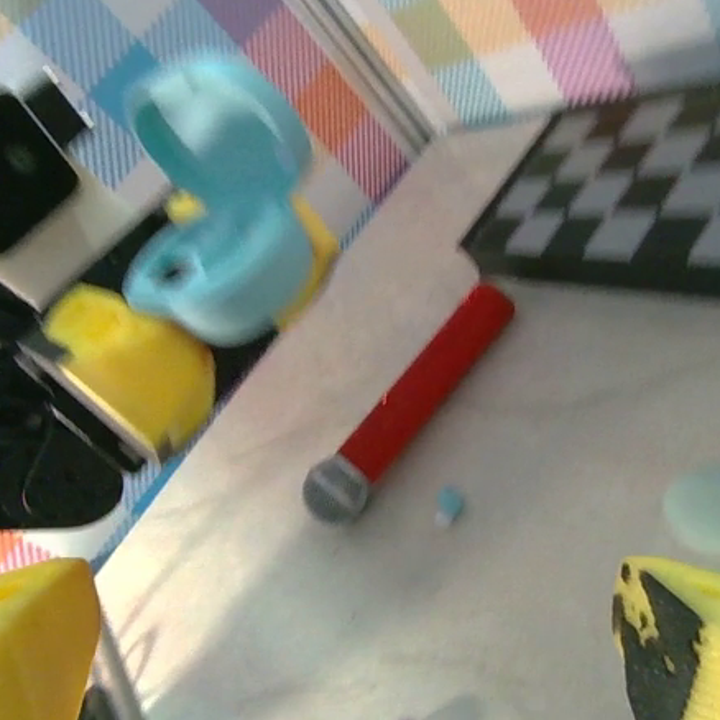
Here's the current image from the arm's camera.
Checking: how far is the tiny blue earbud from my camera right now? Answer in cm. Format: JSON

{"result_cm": 44.0}

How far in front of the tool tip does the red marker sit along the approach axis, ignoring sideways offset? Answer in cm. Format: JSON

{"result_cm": 37.4}

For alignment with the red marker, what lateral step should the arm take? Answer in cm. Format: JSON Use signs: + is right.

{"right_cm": 5.5}

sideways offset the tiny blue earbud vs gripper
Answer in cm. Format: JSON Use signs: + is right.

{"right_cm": 6.9}

